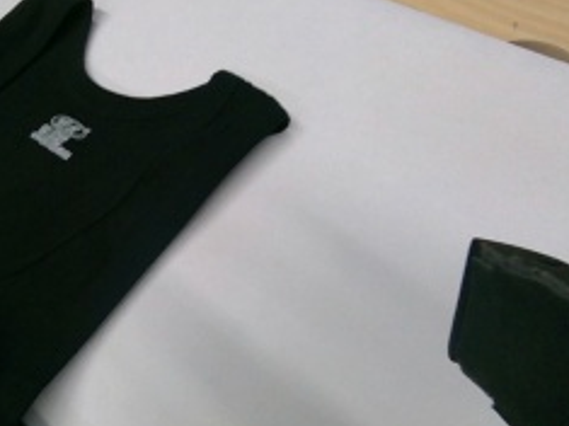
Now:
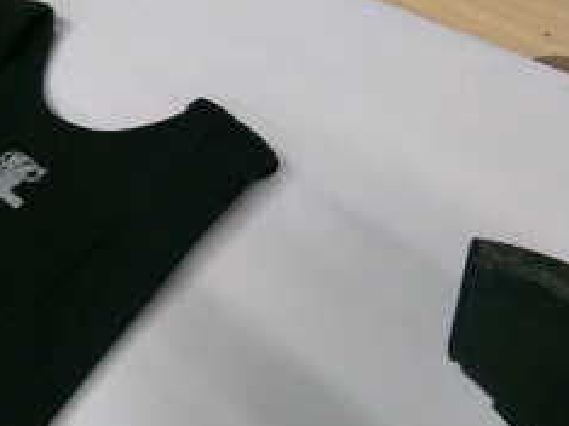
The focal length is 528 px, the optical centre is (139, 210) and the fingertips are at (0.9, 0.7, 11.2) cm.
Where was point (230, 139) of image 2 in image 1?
[247, 103]
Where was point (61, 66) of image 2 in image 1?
[100, 46]
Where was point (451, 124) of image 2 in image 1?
[434, 90]
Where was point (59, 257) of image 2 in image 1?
[104, 197]
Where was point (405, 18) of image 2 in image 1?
[394, 7]
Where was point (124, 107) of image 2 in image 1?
[156, 78]
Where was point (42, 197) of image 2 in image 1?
[88, 150]
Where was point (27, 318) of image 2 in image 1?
[78, 244]
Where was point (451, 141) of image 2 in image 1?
[434, 103]
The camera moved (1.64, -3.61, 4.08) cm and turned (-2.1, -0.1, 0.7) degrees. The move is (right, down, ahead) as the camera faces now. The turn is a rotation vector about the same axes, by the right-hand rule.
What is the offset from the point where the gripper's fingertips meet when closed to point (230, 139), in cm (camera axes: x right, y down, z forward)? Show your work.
Same point in image 1: (247, 103)
Lens distortion: small
Without the rotation = (247, 103) rotated by (2.1, 0.1, -0.7) degrees = (247, 81)
Shift in y = 81 - 139 = -58 px
Pixels from centre = 81 - 210 = -129 px
Depth = (focal length * move down - pixels from centre * move ahead) / shift = (528 * (-3.61) - (-129) * 4.08) / (-58) = (-1906.08 - (-526.32)) / (-58) = -1379.76 / (-58) = 23.8 cm
Right of the camera = (x - centre x) * depth / focal length = (230 - 139) * 23.8 / 528 = 4.1 cm
Down from the camera = (y - centre y) * depth / focal length = (139 - 210) * 23.8 / 528 = -3.2 cm
Offset = (right, down, depth) - fingertips = (4.1, -3.2, 23.8) - (0.9, 0.7, 11.2) = (3.2, -3.9, 12.6) cm
Between the fingers? no
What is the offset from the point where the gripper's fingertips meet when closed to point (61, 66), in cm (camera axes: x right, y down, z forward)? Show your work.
Same point in image 1: (100, 46)
Lens distortion: small
Without the rotation = (100, 46) rotated by (2.1, 0.1, -0.7) degrees = (98, 25)
Shift in y = 25 - 66 = -41 px
Pixels from centre = 25 - 210 = -185 px
Depth = (focal length * move down - pixels from centre * move ahead) / shift = (528 * (-3.61) - (-185) * 4.08) / (-41) = (-1906.08 - (-754.8)) / (-41) = -1151.28 / (-41) = 28.1 cm
Right of the camera = (x - centre x) * depth / focal length = (61 - 139) * 28.1 / 528 = -4.2 cm
Down from the camera = (y - centre y) * depth / focal length = (66 - 210) * 28.1 / 528 = -7.7 cm
Offset = (right, down, depth) - fingertips = (-4.2, -7.7, 28.1) - (0.9, 0.7, 11.2) = (-5.1, -8.4, 16.9) cm
Between the fingers? no
